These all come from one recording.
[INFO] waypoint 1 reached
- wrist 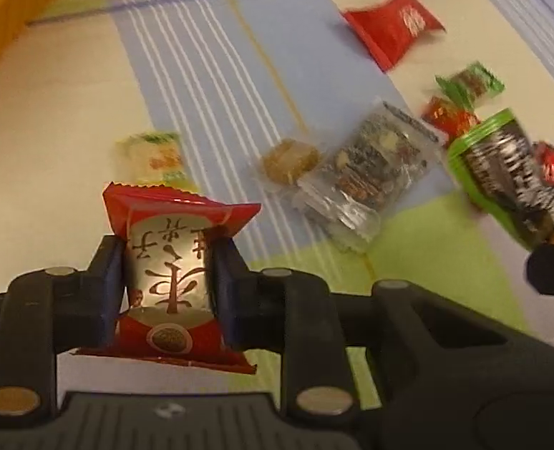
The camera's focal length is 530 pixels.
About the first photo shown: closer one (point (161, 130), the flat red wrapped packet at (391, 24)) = point (161, 130)
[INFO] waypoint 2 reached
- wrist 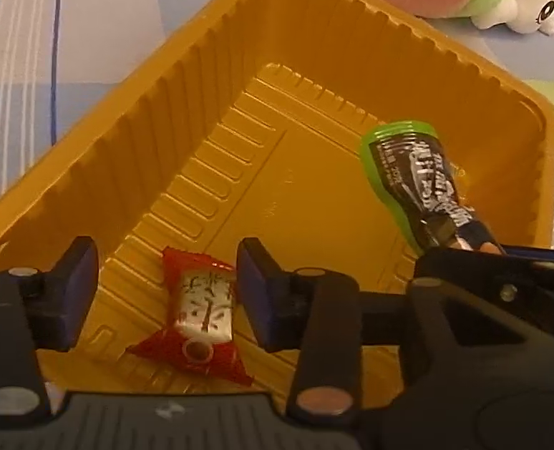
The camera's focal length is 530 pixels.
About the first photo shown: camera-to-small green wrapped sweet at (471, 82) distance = 12.1 inches
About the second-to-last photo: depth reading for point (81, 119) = 9.8 inches
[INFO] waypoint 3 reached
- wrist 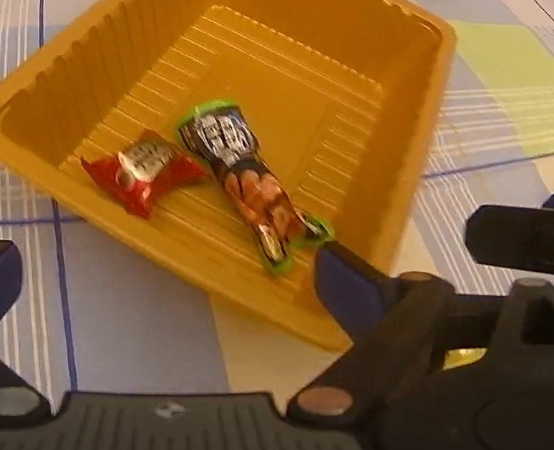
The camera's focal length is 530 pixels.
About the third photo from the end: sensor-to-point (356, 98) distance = 11.7 inches
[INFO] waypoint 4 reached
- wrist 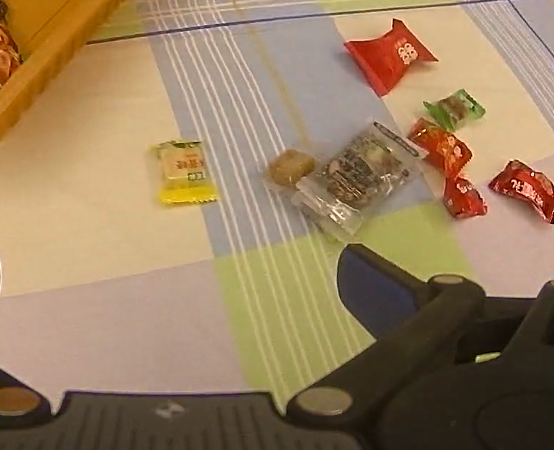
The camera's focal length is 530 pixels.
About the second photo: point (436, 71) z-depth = 12.0 inches
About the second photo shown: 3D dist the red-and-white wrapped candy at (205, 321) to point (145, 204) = 3.0 inches
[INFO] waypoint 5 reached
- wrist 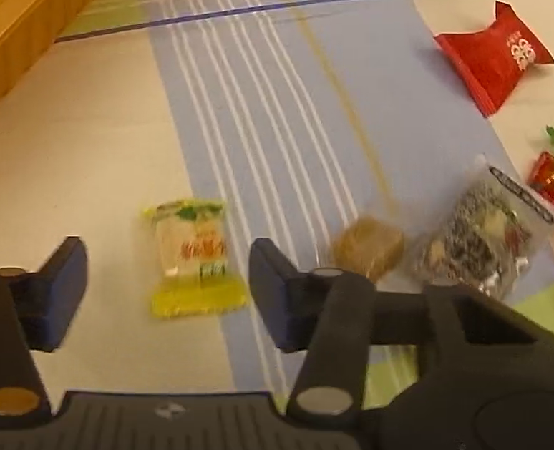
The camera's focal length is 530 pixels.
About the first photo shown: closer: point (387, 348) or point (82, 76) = point (387, 348)
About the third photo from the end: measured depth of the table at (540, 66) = 19.8 inches
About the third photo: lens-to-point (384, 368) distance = 3.0 inches
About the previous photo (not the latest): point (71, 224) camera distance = 10.6 inches
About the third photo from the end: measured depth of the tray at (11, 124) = 9.6 inches
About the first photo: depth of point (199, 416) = 2.5 inches
